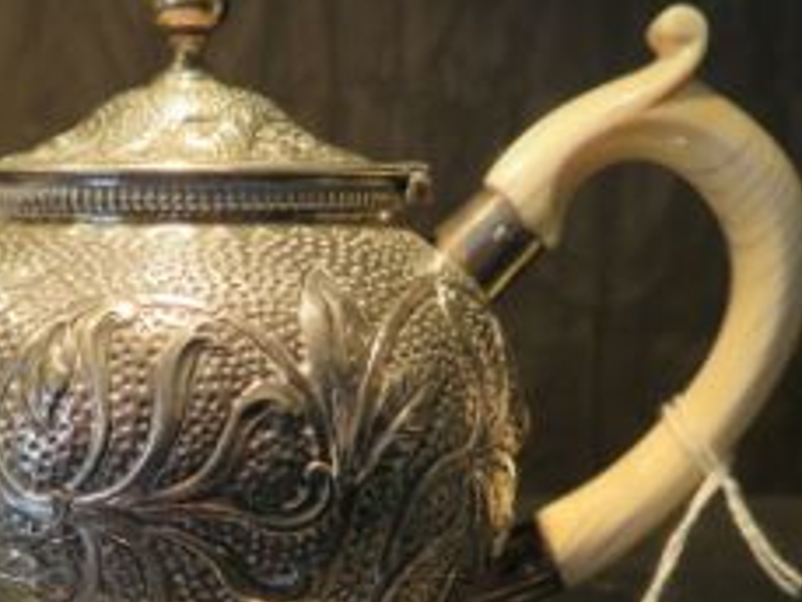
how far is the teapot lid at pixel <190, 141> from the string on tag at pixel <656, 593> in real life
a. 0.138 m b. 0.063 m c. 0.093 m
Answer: a
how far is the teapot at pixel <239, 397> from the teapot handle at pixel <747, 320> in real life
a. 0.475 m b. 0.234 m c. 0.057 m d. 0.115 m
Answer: d
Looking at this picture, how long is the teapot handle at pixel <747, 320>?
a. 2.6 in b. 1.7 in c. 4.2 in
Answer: c
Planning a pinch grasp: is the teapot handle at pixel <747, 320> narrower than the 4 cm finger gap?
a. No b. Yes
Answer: a
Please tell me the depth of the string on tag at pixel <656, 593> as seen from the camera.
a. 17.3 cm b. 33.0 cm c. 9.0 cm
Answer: b
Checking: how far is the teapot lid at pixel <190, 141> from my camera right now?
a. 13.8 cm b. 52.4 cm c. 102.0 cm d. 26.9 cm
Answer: d
